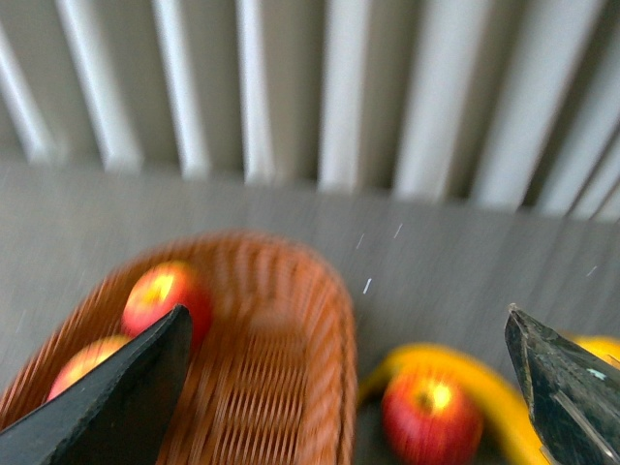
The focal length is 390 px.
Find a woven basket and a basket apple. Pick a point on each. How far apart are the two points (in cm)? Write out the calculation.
Woven basket: at (267, 397), depth ≈ 29.6 cm
Basket apple: at (433, 423), depth ≈ 24.2 cm
Offset across the image ≈ 11.1 cm
Depth offset = 29.6 − 24.2 = 5.4 cm
Total distance = √(offset across the image² + depth offset²) = √(11.1² + 5.4²) = 12.3 cm
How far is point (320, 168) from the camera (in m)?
0.63
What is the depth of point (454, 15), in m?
0.46
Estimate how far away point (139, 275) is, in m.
0.35
